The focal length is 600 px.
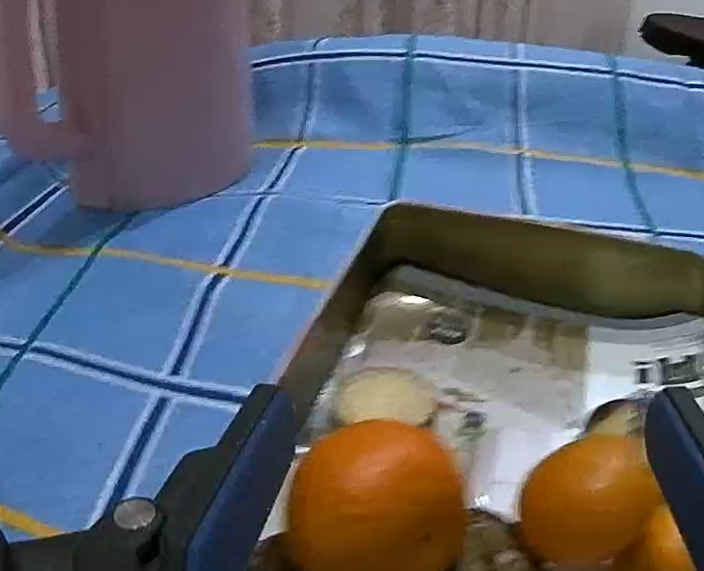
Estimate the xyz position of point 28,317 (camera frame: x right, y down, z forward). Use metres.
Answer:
(-0.160, 0.018, 0.261)

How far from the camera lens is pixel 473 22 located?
148.4 cm

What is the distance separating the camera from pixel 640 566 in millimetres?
135

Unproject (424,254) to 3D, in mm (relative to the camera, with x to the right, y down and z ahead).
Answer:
(33, -14, 270)

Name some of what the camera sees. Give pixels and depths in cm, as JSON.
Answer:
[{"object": "tall pink pitcher", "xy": [122, 25], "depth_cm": 29.1}, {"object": "orange", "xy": [375, 510], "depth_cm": 12.1}]

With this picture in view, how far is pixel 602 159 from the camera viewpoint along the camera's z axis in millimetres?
378

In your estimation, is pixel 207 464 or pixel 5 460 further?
pixel 5 460

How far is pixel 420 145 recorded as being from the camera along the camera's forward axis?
39.9 cm

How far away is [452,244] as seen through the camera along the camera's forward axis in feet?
0.860

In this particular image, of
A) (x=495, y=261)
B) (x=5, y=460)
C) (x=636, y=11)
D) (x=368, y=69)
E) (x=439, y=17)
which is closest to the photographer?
(x=5, y=460)

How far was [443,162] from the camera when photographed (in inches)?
15.13

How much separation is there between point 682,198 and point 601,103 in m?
0.095

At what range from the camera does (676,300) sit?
234 millimetres

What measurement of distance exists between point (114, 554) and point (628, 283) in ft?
0.758

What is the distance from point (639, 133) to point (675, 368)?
0.227 meters

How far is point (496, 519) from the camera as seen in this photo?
6.21 inches

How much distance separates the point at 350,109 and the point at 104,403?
11.21 inches
